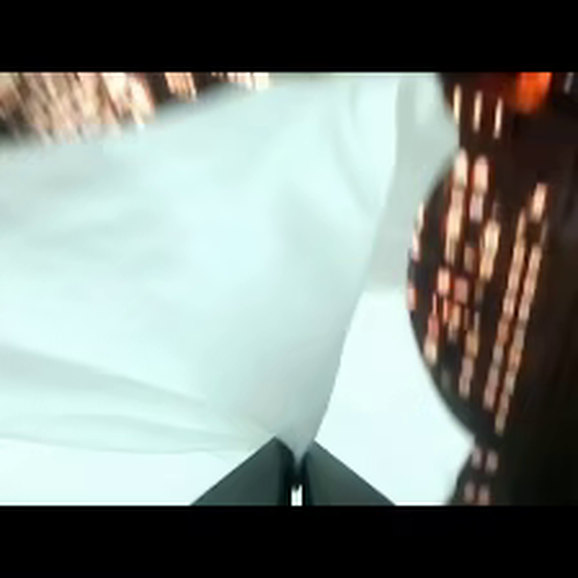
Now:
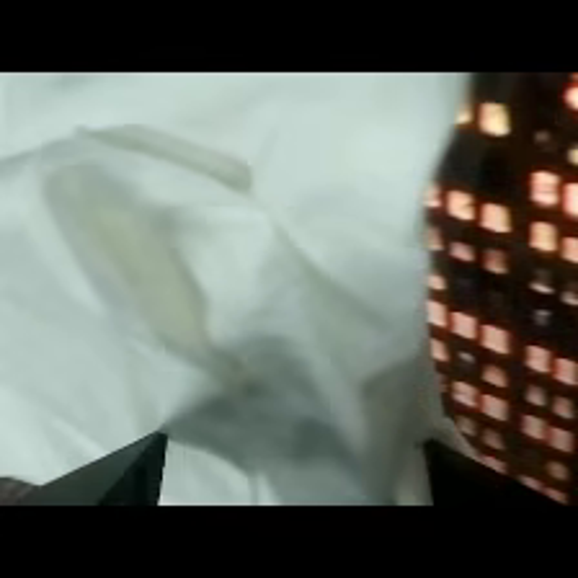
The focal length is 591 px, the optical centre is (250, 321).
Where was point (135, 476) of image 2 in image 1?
on the gripper
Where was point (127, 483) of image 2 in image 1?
on the gripper
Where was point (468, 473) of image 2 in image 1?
on the gripper
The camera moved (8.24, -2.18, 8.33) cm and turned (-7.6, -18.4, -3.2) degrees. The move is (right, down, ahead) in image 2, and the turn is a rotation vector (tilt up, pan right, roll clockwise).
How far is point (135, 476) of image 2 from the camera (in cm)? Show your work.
Match in image 1: it moves with the camera, so can't triangulate
Estimated depth ≈ 16.4 cm
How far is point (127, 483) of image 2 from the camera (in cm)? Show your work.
Match in image 1: it moves with the camera, so can't triangulate
Estimated depth ≈ 15.9 cm
